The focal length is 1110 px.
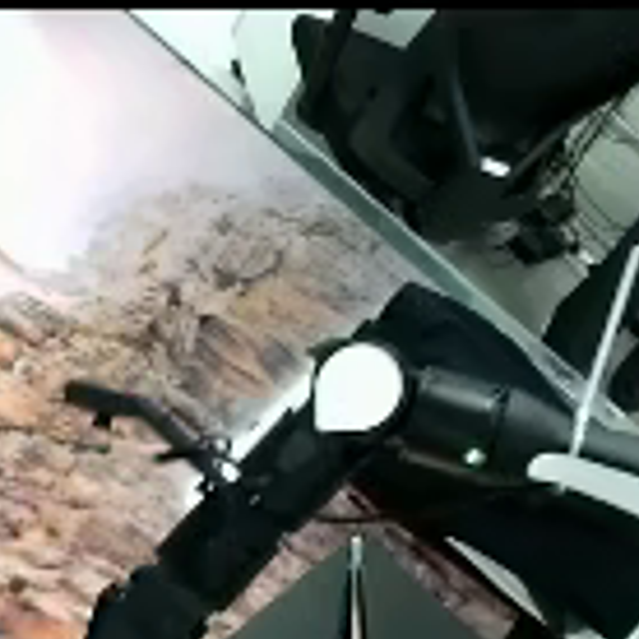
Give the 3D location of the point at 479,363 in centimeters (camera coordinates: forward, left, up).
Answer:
(105.1, -15.1, -4.2)

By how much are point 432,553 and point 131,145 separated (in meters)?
0.52

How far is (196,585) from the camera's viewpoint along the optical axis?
1.989ft

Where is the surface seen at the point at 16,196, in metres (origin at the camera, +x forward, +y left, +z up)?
(1.021, 0.272, 0.110)

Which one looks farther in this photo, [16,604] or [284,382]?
[284,382]

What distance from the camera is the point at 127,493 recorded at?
2.758ft

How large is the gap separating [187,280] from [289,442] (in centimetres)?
48.3

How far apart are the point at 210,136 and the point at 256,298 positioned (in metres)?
0.25

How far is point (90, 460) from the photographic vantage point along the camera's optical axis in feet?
2.78

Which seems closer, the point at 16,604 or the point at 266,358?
the point at 16,604

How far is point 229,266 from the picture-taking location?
3.643ft

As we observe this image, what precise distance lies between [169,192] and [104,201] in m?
0.08

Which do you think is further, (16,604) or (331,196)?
(331,196)

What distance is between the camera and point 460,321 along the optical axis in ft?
3.55

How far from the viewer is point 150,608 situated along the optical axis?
60.2cm

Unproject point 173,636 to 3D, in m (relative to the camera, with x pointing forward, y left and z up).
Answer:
(0.602, 0.080, -0.174)

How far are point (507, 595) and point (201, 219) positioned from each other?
1.573ft

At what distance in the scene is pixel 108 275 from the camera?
3.314 feet

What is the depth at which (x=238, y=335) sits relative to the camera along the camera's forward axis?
1.04m

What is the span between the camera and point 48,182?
3.476 ft

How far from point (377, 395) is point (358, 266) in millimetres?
645
